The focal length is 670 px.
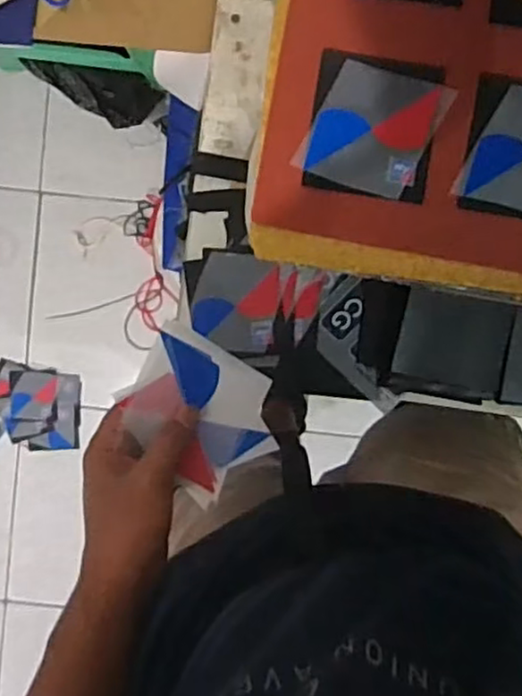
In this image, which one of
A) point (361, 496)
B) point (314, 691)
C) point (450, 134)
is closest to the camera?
point (314, 691)

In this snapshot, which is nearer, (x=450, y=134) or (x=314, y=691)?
(x=314, y=691)

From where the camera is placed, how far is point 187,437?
499mm

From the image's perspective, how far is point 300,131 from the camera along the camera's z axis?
1.556 feet

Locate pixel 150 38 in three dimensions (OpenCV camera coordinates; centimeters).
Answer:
(-11.4, -32.1, 64.7)

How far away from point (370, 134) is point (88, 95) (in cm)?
80.9

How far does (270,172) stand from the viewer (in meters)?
0.480

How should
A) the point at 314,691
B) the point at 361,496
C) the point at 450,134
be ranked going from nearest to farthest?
the point at 314,691, the point at 450,134, the point at 361,496

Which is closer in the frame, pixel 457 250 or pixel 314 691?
pixel 314 691

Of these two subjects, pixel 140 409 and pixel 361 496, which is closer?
pixel 140 409

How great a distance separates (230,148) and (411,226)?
0.210m

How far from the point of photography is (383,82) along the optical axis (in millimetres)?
469

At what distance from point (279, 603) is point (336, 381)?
0.281 meters

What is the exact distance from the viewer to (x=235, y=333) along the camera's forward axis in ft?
2.141

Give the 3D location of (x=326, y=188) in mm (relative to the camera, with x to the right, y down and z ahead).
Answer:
(47, -119, 482)

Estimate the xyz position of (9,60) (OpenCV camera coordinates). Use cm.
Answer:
(-46.1, -52.8, 113.9)

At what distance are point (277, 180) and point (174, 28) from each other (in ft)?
0.898

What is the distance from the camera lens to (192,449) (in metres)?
0.504

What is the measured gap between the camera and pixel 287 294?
64.7 cm

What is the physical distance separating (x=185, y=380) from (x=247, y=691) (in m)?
0.216

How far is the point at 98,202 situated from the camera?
1220 millimetres

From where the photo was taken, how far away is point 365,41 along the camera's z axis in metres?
0.466

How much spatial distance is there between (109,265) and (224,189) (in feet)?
2.184
